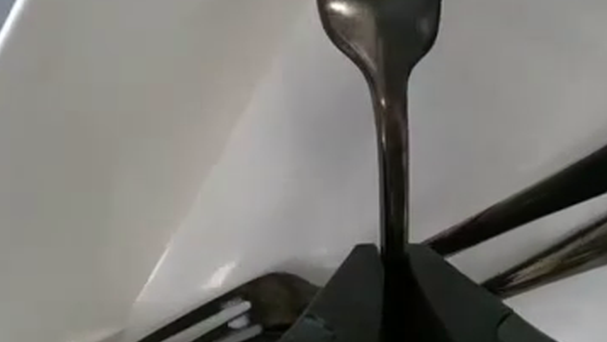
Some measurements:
Which is farther out, the point at (461, 198) or the point at (456, 288)? Reply in plain English.
My answer is the point at (461, 198).
The point at (339, 286) nearer to the lens than the point at (606, 12)? (yes/no)
yes
Does the gap between the lens and the point at (260, 181) exceed 4 inches? (yes/no)
yes
Tell me the distance from the viewpoint to the point at (604, 84). Answer in inches. Reply in plain English.
It's about 6.2 inches away.
I'd like the distance from the camera to the point at (312, 211). Answer in inches. Reply in plain English.
That's 7.0 inches.
How far is the point at (260, 181) from the point at (312, 211) in inches? Reply in plain English.
Close to 0.8 inches.
How far apart, point to point, are the point at (461, 198) and the point at (456, 288) in inches? Reply in plain English.
Approximately 3.5 inches.
